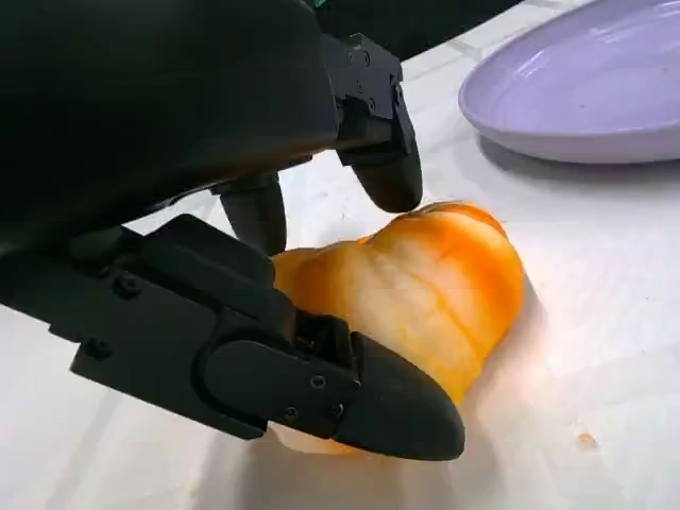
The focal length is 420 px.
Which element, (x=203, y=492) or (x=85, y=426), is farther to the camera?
(x=85, y=426)

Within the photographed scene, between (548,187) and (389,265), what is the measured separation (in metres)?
0.12

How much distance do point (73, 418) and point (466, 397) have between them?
0.21 m

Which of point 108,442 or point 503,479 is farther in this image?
point 108,442

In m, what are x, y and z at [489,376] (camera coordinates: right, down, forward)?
(0.047, 0.039, 0.136)

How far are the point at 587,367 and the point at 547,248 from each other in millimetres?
61

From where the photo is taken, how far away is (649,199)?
0.17 metres

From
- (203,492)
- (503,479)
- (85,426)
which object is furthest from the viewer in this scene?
(85,426)

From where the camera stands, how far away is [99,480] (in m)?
0.17

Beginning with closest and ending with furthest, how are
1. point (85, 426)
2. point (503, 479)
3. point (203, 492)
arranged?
point (503, 479)
point (203, 492)
point (85, 426)

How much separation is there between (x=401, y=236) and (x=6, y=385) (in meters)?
0.31

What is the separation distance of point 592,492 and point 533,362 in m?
0.04

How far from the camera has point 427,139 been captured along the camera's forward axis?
305 millimetres

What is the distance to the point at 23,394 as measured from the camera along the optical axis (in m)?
0.27

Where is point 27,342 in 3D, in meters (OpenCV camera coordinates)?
(-0.258, 0.070, 0.335)

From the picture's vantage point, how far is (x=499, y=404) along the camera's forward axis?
0.415 feet

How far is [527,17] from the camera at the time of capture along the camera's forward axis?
430 mm

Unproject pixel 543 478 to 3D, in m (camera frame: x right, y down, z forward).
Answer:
(0.051, 0.057, 0.106)

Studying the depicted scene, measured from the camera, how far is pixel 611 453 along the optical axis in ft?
0.34

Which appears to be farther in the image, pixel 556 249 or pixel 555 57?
pixel 555 57

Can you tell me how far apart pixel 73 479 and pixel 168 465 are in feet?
0.18

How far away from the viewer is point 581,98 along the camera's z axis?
245 mm

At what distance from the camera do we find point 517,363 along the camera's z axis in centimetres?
13.5
